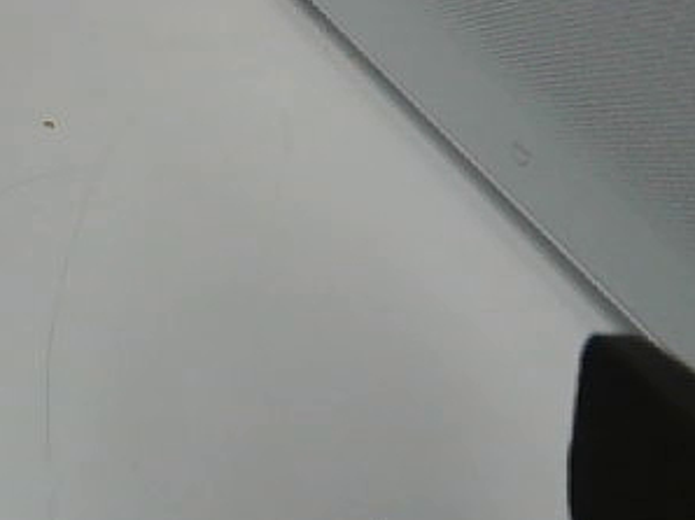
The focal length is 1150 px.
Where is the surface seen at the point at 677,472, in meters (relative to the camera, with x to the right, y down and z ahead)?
(0.028, 0.018, 0.104)

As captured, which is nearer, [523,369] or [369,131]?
[523,369]

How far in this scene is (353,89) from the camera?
0.509m

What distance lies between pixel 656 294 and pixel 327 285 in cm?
11.7

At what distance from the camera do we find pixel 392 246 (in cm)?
46.0

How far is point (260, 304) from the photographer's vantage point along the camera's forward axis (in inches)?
17.27

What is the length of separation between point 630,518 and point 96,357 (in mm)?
327

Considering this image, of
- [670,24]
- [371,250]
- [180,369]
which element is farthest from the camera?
[371,250]

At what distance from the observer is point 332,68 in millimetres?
516

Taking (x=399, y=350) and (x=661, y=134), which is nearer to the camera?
(x=661, y=134)

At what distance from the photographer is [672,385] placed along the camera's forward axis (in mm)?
111

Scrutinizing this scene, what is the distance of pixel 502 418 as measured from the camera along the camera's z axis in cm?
41.9

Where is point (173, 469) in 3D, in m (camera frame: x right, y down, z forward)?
(-0.059, 0.072, 0.396)

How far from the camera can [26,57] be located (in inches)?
19.95

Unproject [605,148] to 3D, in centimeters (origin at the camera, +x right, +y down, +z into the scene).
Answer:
(8.7, -3.9, 40.3)

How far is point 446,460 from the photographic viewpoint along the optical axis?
40.7 centimetres

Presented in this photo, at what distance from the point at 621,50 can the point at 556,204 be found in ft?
0.273

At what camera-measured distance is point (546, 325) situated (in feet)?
1.454

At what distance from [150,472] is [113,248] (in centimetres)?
9.7

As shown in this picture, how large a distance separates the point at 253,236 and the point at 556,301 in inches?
4.65

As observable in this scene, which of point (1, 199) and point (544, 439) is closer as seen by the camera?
point (544, 439)

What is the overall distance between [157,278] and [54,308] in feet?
0.134

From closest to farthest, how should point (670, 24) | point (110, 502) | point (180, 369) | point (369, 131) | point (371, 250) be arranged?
point (670, 24)
point (110, 502)
point (180, 369)
point (371, 250)
point (369, 131)
